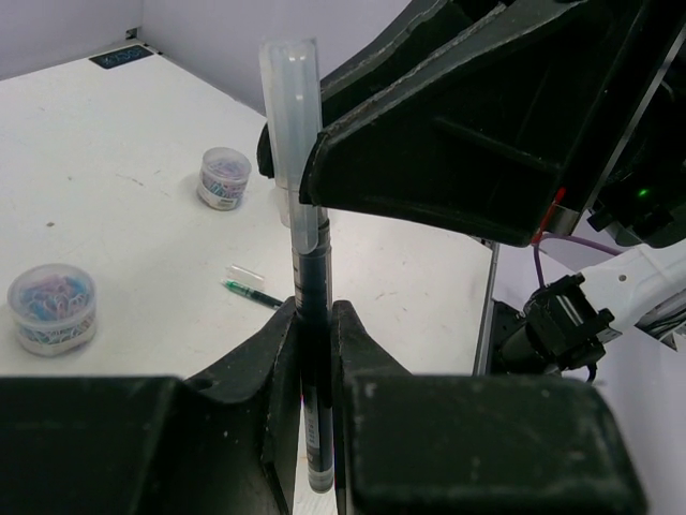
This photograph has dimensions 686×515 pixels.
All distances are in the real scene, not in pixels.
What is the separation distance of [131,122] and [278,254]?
11.14 inches

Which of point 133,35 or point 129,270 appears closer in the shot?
point 129,270

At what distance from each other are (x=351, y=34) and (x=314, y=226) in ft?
2.103

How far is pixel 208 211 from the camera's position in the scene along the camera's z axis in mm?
518

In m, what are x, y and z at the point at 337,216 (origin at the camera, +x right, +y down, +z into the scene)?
(0.003, -0.065, 0.606)

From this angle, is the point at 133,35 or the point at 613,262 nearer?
the point at 613,262

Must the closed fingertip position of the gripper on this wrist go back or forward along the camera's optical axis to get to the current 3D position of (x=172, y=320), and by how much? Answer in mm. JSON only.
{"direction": "forward", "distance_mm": 259}

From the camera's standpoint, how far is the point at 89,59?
0.629 m

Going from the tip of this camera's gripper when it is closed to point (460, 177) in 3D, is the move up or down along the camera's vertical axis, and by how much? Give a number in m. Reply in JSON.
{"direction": "up", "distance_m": 0.038}

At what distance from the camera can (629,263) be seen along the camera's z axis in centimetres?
40.8

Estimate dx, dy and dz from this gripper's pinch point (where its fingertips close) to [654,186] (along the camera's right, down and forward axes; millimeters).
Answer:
(170, -55, 65)

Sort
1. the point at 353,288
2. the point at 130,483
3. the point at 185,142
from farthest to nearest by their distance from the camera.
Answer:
the point at 185,142 → the point at 353,288 → the point at 130,483

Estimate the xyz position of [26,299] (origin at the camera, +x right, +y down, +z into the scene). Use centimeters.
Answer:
(-23.8, 3.0, 32.0)

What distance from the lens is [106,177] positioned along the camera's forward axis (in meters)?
0.493

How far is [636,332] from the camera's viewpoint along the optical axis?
0.706 m

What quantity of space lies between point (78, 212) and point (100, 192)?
40 mm

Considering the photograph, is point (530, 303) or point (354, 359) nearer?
point (354, 359)

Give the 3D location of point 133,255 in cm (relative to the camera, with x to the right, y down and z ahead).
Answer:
(-21.1, -0.6, 43.9)

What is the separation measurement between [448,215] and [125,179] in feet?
1.600

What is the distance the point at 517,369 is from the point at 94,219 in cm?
51.3

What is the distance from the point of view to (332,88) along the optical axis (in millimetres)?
100

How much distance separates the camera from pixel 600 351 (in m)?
0.423

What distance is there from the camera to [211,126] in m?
0.636

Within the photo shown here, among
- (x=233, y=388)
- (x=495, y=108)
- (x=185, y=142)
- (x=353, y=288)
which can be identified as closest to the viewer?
(x=233, y=388)

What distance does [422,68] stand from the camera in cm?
9.5

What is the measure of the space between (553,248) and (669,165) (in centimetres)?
57.8

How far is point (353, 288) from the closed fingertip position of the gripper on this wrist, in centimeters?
37.8
